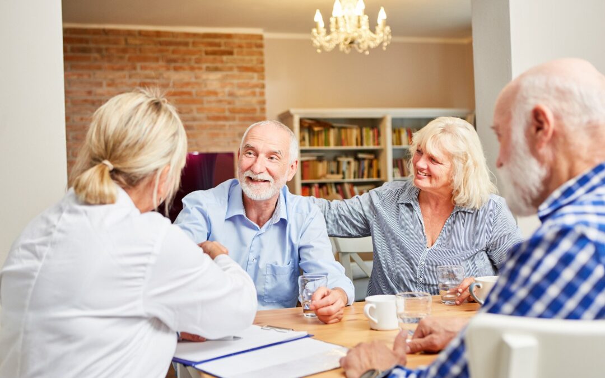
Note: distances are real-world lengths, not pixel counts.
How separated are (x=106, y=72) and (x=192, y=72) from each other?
88 cm

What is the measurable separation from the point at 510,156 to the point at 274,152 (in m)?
1.32

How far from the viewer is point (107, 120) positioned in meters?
1.22

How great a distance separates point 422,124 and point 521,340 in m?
6.49

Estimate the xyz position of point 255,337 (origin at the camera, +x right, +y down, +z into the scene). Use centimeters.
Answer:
(-12, 38, 149)

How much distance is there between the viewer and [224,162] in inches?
241

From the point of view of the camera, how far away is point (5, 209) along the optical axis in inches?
87.0

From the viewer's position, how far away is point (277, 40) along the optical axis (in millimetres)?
6742

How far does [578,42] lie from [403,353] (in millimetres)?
2304

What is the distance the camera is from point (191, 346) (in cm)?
144

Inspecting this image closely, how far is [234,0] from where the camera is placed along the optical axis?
5.41 meters

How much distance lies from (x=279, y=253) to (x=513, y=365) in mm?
1516

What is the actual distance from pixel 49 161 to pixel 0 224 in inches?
11.7

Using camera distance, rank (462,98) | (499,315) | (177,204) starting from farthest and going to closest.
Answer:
(462,98), (177,204), (499,315)

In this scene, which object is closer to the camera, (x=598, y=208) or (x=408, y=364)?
(x=598, y=208)

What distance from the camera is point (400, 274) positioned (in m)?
2.33

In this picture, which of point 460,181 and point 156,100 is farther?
point 460,181

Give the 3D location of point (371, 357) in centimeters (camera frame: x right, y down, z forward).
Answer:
(14, 35, 121)

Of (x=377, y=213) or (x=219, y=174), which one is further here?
(x=219, y=174)

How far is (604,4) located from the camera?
2.92 m

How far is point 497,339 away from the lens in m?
0.71

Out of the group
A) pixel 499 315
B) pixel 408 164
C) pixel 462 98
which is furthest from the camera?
pixel 462 98

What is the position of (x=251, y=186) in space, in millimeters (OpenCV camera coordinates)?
(-194, -11, 2193)
